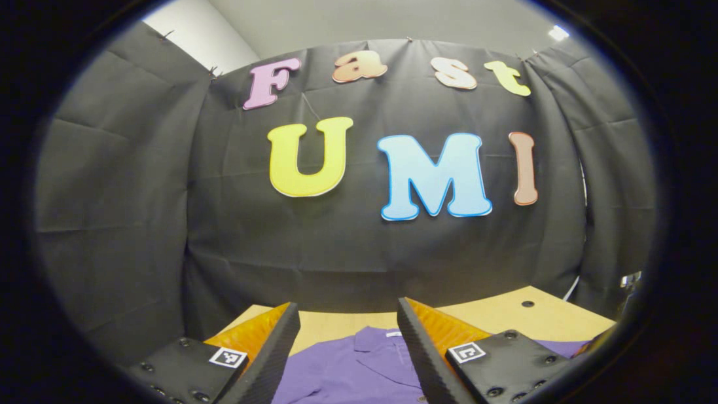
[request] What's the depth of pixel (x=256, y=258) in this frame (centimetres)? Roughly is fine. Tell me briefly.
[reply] Approximately 75 centimeters.
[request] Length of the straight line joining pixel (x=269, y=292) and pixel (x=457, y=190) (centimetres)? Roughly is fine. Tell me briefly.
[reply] I'd say 85 centimeters.
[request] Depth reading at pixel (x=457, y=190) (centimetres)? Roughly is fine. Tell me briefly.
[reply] Looks like 67 centimeters.
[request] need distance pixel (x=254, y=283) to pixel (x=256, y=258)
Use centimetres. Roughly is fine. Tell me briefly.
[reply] Roughly 13 centimeters in a straight line.
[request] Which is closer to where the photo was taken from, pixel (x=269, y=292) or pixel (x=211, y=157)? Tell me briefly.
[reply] Closer: pixel (x=269, y=292)
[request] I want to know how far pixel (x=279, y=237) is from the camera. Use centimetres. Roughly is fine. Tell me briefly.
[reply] It's about 75 centimeters away.
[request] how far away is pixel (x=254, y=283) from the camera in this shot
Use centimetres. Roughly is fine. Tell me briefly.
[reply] 74 centimeters from the camera.
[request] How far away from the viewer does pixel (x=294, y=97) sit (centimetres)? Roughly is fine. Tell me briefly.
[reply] Its depth is about 85 centimeters.
